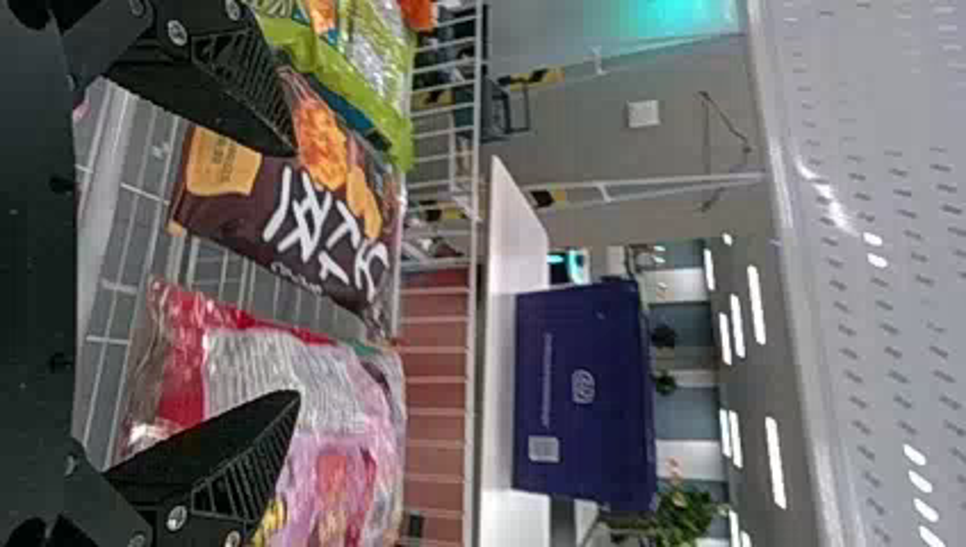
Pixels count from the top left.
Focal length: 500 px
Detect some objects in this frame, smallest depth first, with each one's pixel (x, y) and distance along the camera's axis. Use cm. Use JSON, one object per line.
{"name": "brown snack bag", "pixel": [326, 219], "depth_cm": 35.5}
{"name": "green snack bag", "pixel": [358, 53], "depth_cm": 39.3}
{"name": "dark blue box", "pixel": [584, 388], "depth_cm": 118.2}

